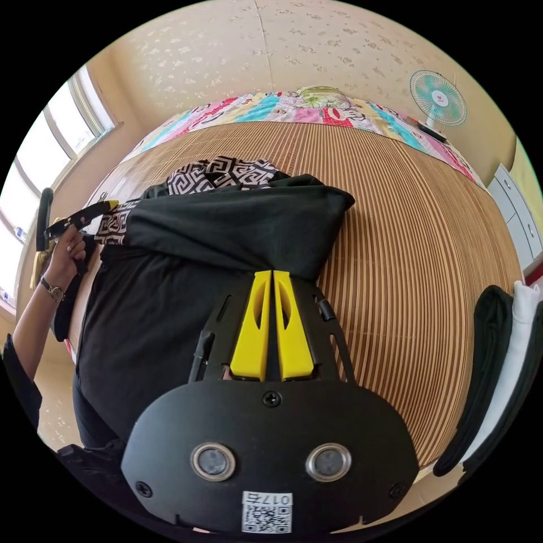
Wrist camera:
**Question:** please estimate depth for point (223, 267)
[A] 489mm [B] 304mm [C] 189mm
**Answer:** [C]

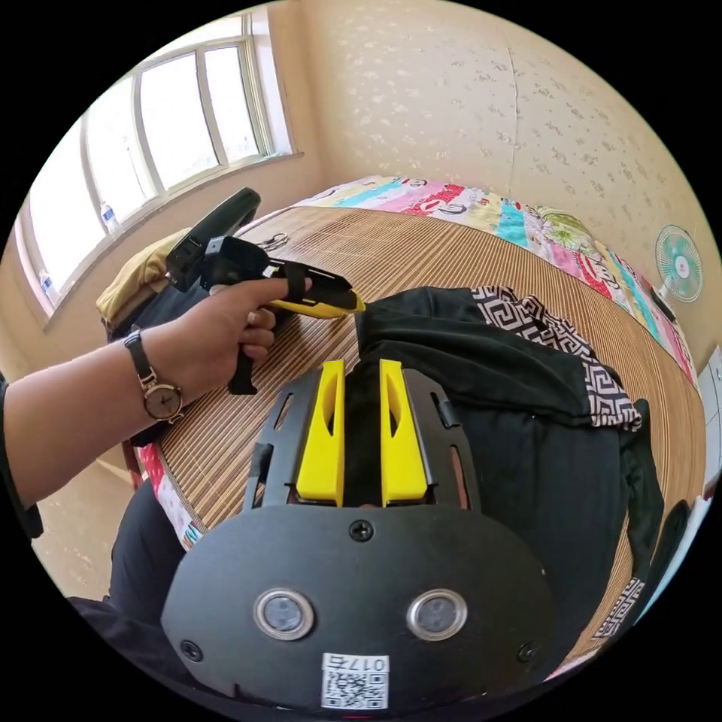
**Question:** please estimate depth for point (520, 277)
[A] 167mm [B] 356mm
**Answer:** [B]

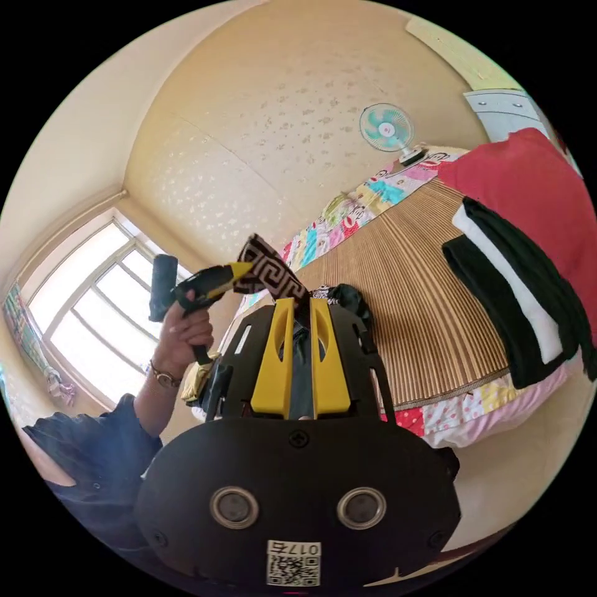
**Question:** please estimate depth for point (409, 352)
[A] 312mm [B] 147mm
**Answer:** [A]

